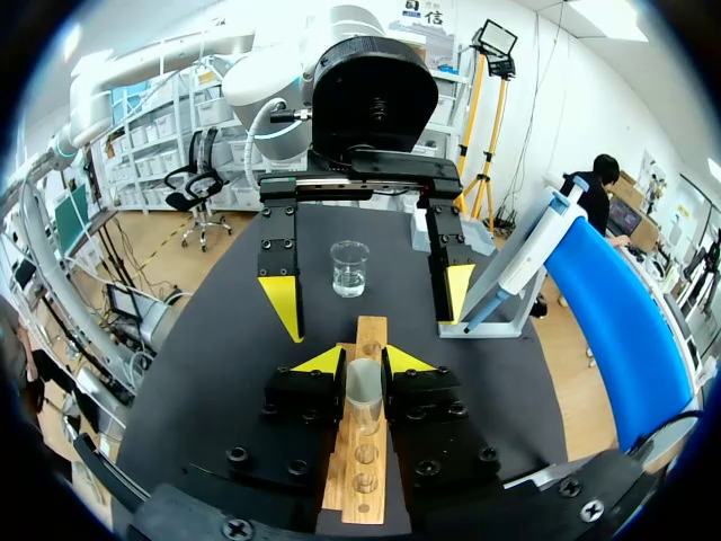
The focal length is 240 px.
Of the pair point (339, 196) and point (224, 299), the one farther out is point (224, 299).
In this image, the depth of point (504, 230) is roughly 225.9 centimetres.
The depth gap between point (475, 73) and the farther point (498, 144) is 75.2 centimetres.
